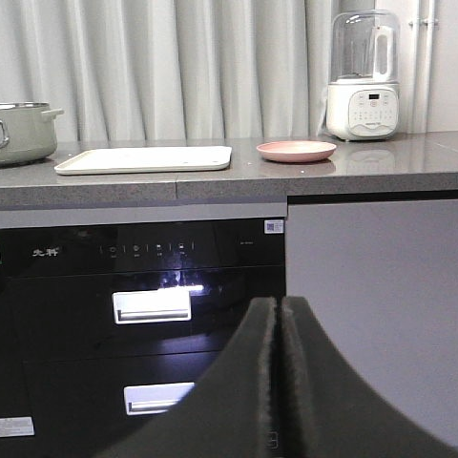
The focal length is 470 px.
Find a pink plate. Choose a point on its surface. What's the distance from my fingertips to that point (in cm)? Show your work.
Where the fingertips would meet: at (279, 332), depth ≈ 12.0 cm
Pink plate: at (281, 152), depth ≈ 112.5 cm
Forward = object depth − fingertip depth = 112.5 − 12.0 = 100.5 cm
Right of the fingertips ≈ 0.5 cm
Down from the fingertips ≈ -18.0 cm
Straight-line distance = √(forward² + right² + down²) = √(100.5² + 0.5² + (-18.0)²) = 102.1 cm
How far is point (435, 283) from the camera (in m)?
1.087
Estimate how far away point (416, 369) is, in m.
1.149
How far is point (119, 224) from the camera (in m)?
0.984
